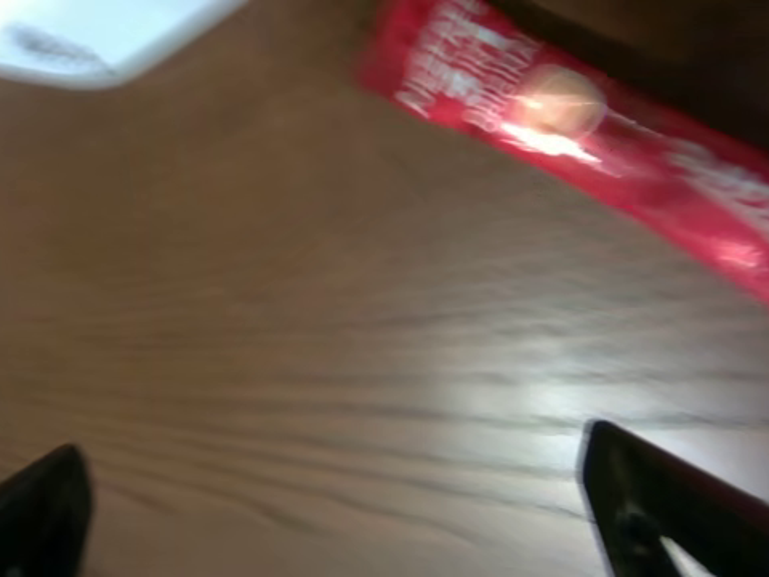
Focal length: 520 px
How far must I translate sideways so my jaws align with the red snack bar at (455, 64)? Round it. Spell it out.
Right: three centimetres.
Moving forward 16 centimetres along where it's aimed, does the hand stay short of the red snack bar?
No.
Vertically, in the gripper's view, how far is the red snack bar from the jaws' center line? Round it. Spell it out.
Up: seven centimetres.
